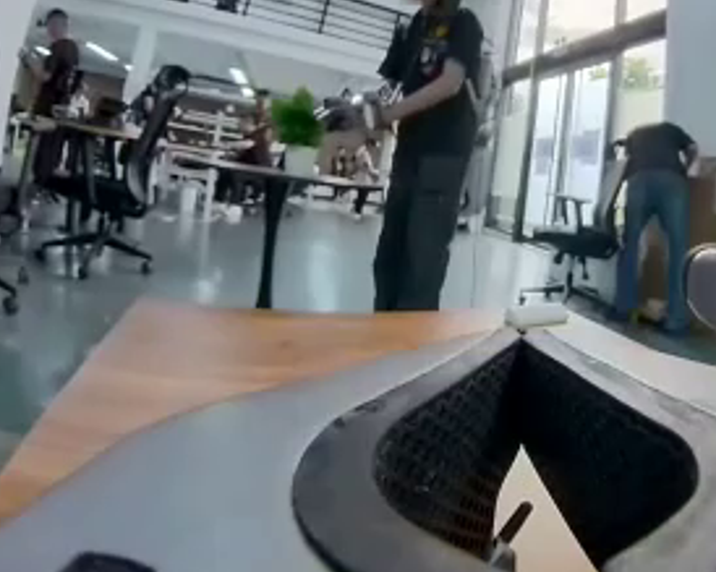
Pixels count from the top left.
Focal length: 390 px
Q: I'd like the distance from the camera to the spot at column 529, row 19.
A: The spot at column 529, row 19 is at a depth of 4.42 meters.
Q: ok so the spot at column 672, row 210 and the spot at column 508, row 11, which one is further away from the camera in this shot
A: Given the spot at column 672, row 210 and the spot at column 508, row 11, the farther one from the lens is the spot at column 508, row 11.
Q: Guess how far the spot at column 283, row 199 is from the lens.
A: The depth of the spot at column 283, row 199 is 1.56 meters.
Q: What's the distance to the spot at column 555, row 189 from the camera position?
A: In camera coordinates, the spot at column 555, row 189 has a depth of 4.20 meters.
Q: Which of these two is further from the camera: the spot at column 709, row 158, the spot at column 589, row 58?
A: Comparing the spot at column 589, row 58 and the spot at column 709, row 158, the more distant object is the spot at column 589, row 58.
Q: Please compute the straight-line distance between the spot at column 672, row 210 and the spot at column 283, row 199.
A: The segment joining the spot at column 672, row 210 and the spot at column 283, row 199 has a length of 2.27 meters.
